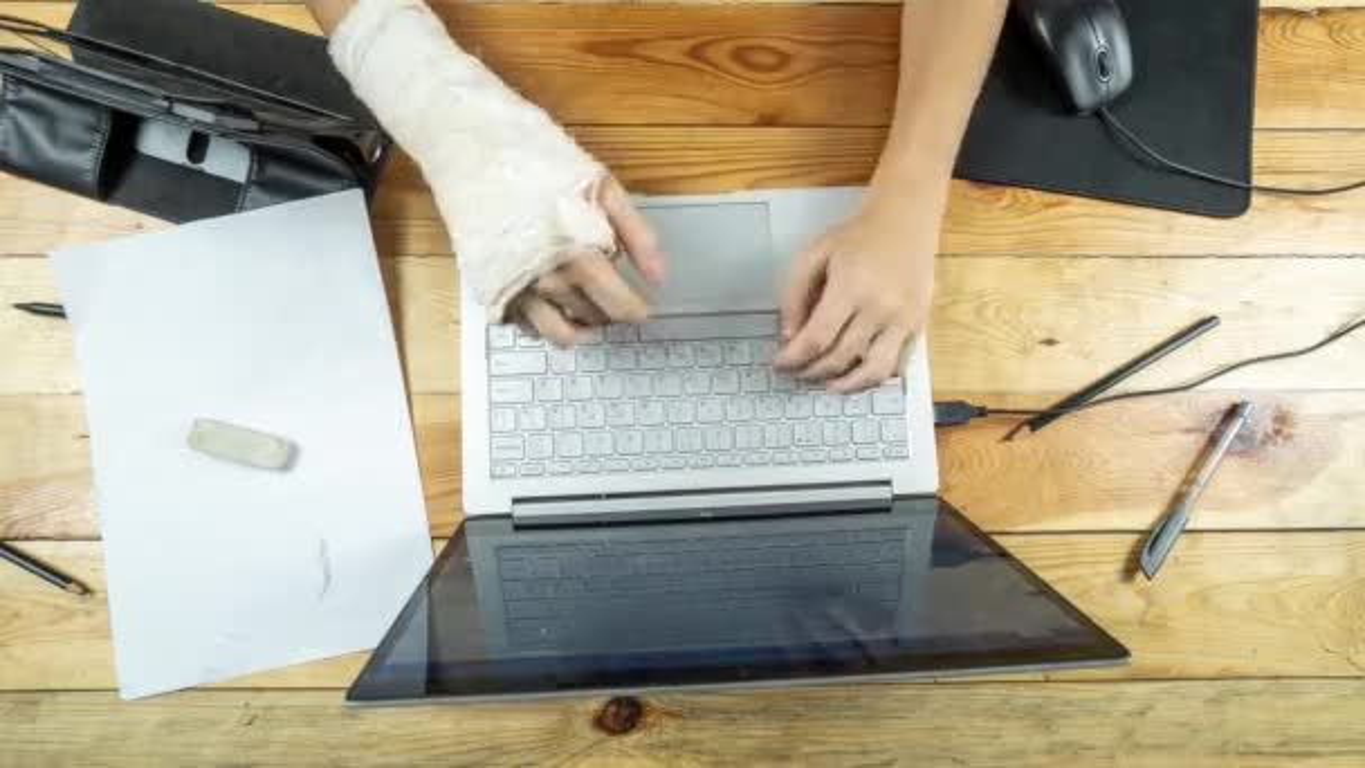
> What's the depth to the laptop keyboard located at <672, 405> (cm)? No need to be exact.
Somewhere near 73 cm.
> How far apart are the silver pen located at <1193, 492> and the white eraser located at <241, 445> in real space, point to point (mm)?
Straight line: 598 mm.
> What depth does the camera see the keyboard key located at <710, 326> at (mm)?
About 732 mm.
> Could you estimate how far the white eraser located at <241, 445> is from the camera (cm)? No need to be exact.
Close to 74 cm.
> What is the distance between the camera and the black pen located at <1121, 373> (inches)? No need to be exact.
The black pen located at <1121, 373> sits about 30 in away.
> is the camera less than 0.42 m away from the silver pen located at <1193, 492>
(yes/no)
no
